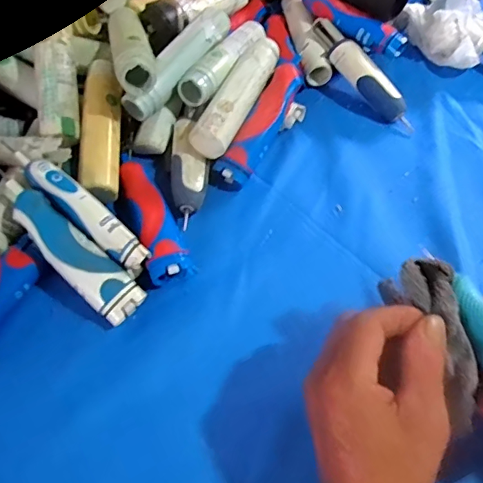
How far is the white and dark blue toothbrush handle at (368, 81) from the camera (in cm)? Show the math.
Edges: (313, 21), (411, 129)
True size ≈ 15.3 cm
Size in the image = √((411 − 313)² + (129 − 21)²) = 146 px
Focal length ≈ 470 px
Depth = focal length × true size / size in the image = 470 × 15.3 / 146 = 49.3 cm
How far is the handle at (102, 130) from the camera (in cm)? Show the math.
Edges: (105, 59), (99, 199)
True size ≈ 12.9 cm
Size in the image = √((105 − 99)² + (199 − 59)²) = 140 px
Depth = focal length × true size / size in the image = 470 × 12.9 / 140 = 43.3 cm
